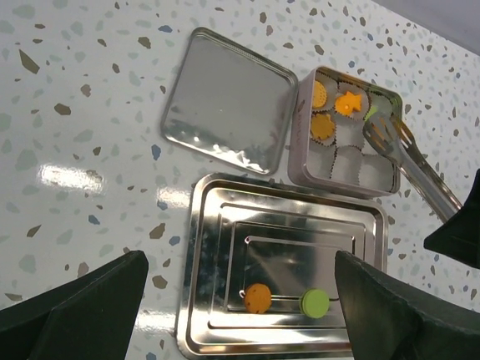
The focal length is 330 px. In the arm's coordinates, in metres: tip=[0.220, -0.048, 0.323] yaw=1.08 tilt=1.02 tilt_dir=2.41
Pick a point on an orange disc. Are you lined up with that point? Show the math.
Orange disc: pixel (258, 300)
Where the gripper would land if lowered vertically: (163, 250)
Gap right in the picture ≈ 0.136 m
Gap up in the picture ≈ -0.071 m
Picture right, in the arm's axes = (cos(yaw), sin(yaw)) = (cos(1.08), sin(1.08)) = (0.471, 0.882)
Picture up, in the arm's axes = (-sin(yaw), cos(yaw)) = (-0.882, 0.471)
Move = gap right × picture right + gap up × picture up = 0.136 × (0.471, 0.882) + (-0.071) × (-0.882, 0.471) = (0.127, 0.087) m
Target = tip + move = (0.220, -0.048) + (0.127, 0.087) = (0.347, 0.039) m
Length of the move = √(0.127² + 0.087²) = 0.154 m
Lined up (within 0.02 m)? 0.154 ≥ 0.02, so no
